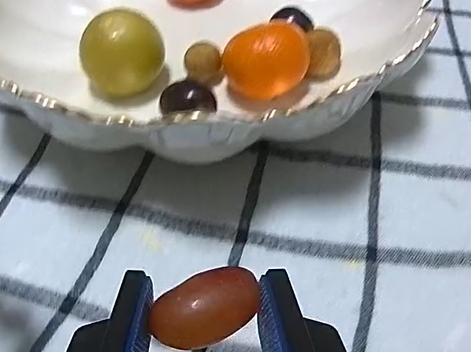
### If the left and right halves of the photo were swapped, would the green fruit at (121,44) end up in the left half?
no

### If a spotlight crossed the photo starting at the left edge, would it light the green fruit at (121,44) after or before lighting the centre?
before

